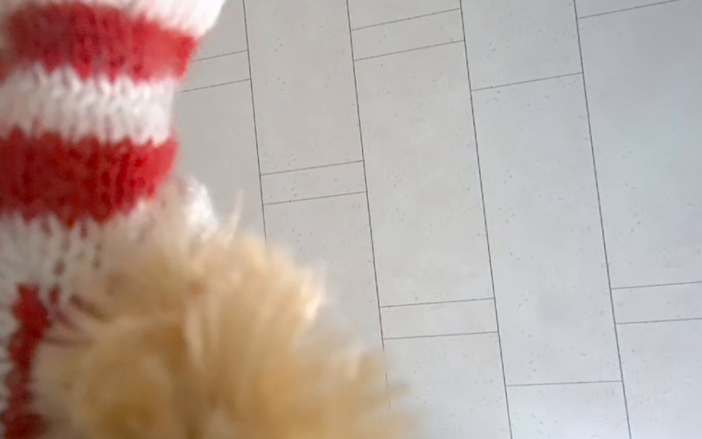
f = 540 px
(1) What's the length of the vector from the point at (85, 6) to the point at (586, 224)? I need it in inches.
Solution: Around 29.9 in.
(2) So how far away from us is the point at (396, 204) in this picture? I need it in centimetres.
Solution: Around 74.2 cm.
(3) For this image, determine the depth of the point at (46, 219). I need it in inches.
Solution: Around 2.3 in.
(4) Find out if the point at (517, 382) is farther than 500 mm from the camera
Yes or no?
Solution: Yes.
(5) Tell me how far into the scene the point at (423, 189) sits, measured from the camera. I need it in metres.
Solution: Around 0.746 m.
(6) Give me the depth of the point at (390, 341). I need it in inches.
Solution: Around 28.7 in.
